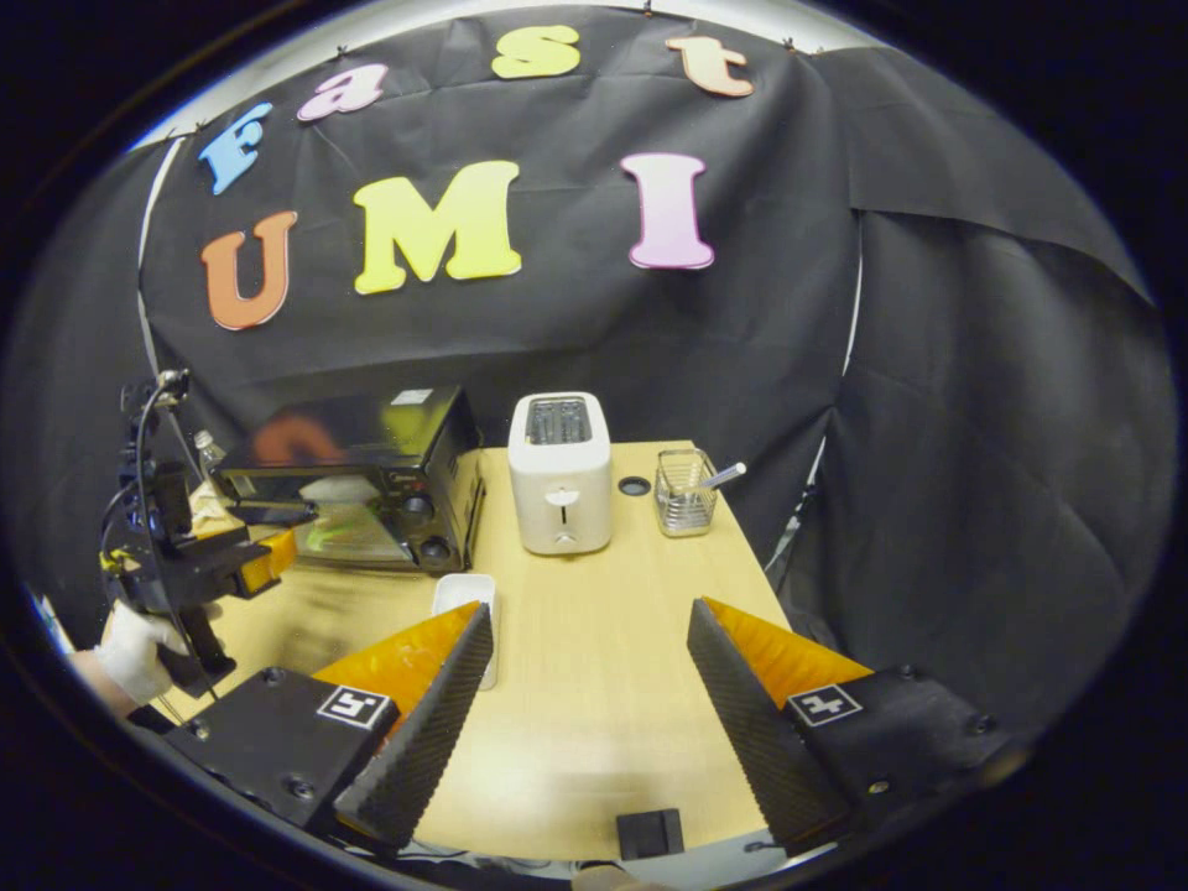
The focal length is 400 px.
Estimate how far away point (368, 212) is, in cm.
59.9
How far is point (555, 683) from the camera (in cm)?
33.3
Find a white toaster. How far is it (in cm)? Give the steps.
Location: (556, 449)
Endpoints: (511, 475), (610, 471)
Apparent span = √((610 - 511)² + (475 - 471)²) = 99 px
Actual span ≈ 11.1 cm
Distance = focal length · actual span / apparent span = 400 · 11.1 / 99 = 44.8 cm
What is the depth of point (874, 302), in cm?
59.1
